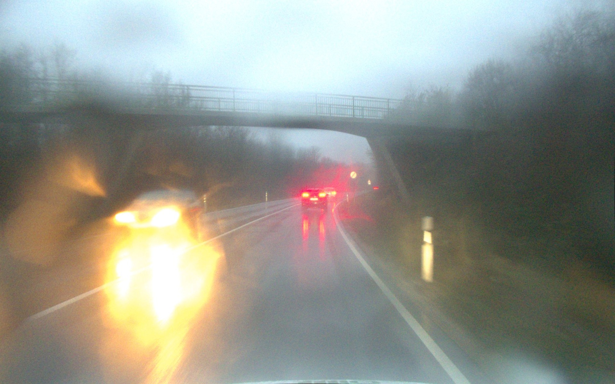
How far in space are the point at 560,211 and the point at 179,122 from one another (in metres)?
20.4

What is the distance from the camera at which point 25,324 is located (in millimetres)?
5747

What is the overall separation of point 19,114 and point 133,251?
12861 millimetres

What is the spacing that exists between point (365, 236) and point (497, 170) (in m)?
5.93

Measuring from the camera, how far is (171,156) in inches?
2053

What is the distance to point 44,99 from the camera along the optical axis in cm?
2745

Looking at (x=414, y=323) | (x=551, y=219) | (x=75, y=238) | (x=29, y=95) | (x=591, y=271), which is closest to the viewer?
(x=414, y=323)

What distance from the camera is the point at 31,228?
1635cm

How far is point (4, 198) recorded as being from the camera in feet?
66.6

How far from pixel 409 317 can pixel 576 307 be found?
2.57 meters

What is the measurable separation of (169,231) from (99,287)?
27.3 feet

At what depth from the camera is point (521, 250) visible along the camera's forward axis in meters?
14.0

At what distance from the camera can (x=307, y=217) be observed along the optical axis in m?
34.0

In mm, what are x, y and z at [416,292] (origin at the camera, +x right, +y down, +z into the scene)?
(1627, 1549, 8081)

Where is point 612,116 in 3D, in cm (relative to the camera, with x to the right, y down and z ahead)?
(629, -144, 1083)

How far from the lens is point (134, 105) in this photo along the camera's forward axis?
26.2 meters

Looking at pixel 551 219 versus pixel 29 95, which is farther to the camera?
pixel 29 95

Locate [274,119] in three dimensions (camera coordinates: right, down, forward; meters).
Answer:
(-2.15, -3.76, 29.31)

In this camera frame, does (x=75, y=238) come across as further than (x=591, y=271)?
Yes

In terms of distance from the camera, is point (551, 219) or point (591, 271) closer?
point (591, 271)

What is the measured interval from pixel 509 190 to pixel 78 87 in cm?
2015

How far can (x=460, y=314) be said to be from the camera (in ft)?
22.2

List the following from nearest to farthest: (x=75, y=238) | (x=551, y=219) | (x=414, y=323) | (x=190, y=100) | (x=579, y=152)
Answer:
1. (x=414, y=323)
2. (x=579, y=152)
3. (x=551, y=219)
4. (x=75, y=238)
5. (x=190, y=100)
